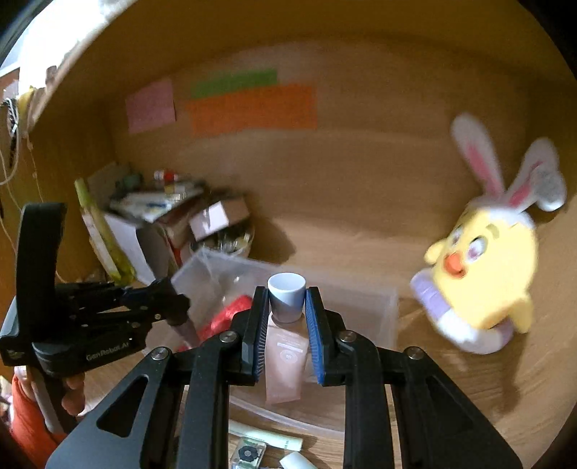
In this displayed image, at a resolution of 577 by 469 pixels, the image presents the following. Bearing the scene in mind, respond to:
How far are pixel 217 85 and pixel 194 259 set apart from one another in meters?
0.256

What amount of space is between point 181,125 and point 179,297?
0.966 ft

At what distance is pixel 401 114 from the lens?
216 millimetres

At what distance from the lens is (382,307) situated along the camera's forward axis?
9.28 inches

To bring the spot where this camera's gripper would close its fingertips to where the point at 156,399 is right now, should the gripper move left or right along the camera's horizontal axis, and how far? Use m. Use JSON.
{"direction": "left", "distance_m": 0.039}

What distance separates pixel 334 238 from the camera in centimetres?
35.5

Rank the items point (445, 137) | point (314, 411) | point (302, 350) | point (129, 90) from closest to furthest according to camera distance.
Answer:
1. point (302, 350)
2. point (314, 411)
3. point (445, 137)
4. point (129, 90)

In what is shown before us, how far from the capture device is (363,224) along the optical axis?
1.069 feet

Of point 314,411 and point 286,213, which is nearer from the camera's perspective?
point 314,411

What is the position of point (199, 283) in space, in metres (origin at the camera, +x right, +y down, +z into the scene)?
(-0.119, 0.061, 0.293)

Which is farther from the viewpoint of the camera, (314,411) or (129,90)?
(129,90)

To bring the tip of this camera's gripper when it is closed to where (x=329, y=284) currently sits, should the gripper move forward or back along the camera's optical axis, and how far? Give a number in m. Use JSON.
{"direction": "forward", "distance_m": 0.115}

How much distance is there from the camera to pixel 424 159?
0.237 metres

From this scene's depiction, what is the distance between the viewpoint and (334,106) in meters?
0.241

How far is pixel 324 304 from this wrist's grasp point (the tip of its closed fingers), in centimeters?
15.3

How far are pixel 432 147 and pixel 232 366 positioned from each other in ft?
1.013

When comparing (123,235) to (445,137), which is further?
(123,235)

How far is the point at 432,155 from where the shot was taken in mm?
229

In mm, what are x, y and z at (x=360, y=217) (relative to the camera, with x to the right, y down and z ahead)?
(115, -34, 320)

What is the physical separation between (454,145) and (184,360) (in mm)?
339

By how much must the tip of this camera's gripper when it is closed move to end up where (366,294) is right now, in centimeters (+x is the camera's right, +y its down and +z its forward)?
(9.2, 2.5, 10.5)

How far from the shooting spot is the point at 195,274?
0.931 ft

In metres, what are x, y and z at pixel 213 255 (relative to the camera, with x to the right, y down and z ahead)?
(-0.096, 0.021, 0.291)

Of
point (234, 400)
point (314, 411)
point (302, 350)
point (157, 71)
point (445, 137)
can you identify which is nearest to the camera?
point (302, 350)

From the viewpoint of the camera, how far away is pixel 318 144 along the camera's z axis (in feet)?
0.913

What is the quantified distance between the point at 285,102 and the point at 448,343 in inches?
15.42

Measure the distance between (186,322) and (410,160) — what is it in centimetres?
32.2
